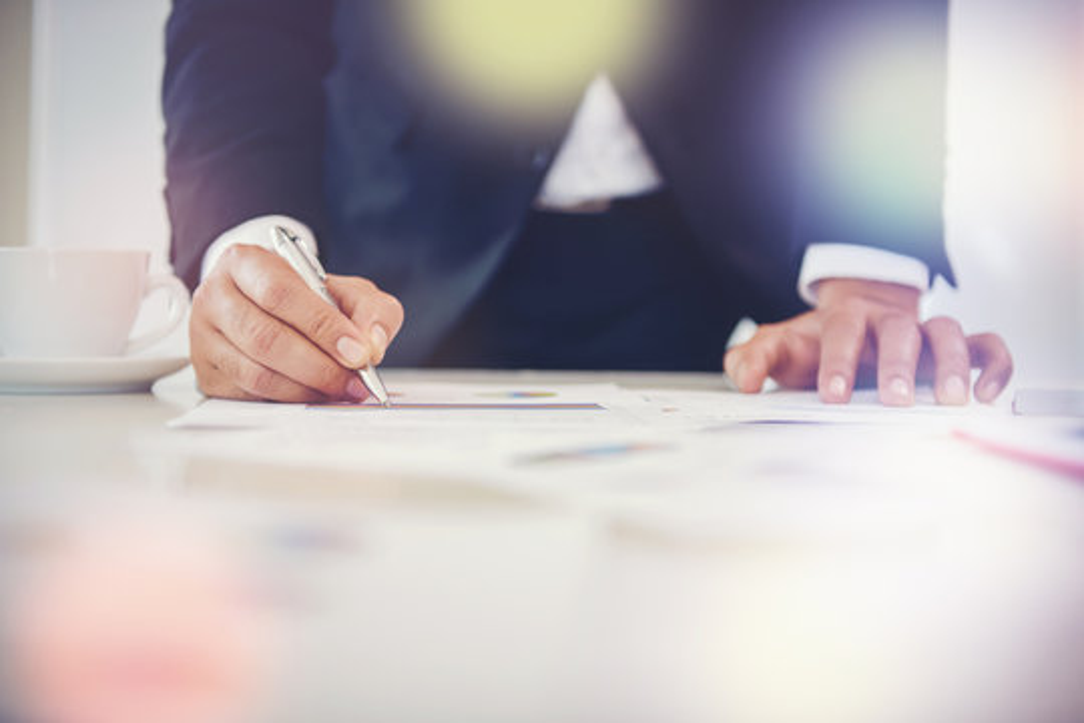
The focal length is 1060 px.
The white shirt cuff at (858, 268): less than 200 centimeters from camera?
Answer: yes
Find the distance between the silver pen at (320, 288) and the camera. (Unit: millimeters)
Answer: around 497 millimeters
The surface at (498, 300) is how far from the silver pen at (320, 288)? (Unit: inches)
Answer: around 17.0 inches
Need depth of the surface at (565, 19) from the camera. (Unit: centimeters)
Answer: around 90.5 centimeters
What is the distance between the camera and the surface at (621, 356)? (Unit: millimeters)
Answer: around 966 millimeters
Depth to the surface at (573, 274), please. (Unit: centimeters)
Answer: around 92.0 centimeters
